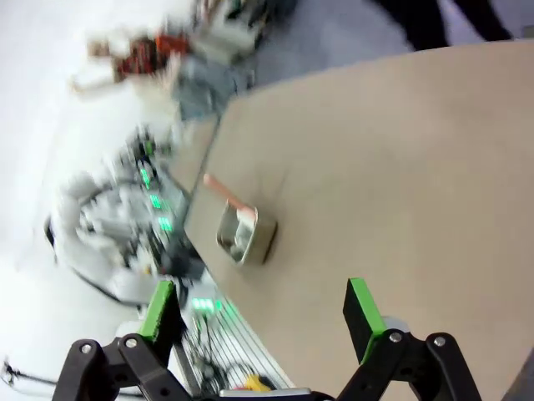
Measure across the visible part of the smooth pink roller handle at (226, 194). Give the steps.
Real size: about 13.8 cm
Edges: (203, 176), (256, 218)
Size in pixels = sqrt((256 - 203)^2 + (218 - 176)^2) = 68 px
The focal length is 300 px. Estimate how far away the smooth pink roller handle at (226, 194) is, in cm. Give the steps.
Depth = focal length * real size / size in pixels = 300 * 13.8 / 68 = 60.9 cm
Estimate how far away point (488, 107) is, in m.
0.295
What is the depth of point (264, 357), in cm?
77.6
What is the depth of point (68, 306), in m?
3.283
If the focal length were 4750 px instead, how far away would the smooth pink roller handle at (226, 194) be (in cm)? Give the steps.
Depth = focal length * real size / size in pixels = 4750 * 13.8 / 68 = 964.0 cm
